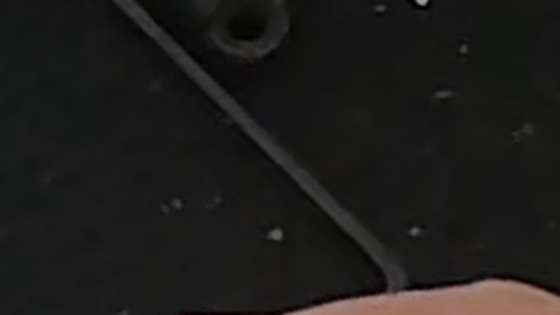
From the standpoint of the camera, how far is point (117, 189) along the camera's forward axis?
314 millimetres

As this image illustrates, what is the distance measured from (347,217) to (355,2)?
0.052 metres

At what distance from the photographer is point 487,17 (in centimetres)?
33.1

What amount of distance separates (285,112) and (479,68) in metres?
0.046

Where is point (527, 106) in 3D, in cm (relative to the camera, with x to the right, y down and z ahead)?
(5.6, -1.2, 32.5)

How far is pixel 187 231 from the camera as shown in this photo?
31.3cm

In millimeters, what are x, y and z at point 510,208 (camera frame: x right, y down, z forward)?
(51, 11, 316)

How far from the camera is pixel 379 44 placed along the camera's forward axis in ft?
1.076

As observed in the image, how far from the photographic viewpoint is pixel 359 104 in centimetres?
32.3

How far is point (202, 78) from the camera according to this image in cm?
32.1

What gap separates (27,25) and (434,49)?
0.094 m

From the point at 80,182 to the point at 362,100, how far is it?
6.6cm

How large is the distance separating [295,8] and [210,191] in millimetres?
48

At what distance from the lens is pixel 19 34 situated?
32.3 centimetres

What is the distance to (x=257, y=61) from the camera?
321 mm

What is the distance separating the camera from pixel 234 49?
1.056 ft

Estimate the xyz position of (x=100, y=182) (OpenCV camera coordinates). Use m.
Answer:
(-0.040, 0.005, 0.314)

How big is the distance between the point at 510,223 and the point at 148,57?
89mm
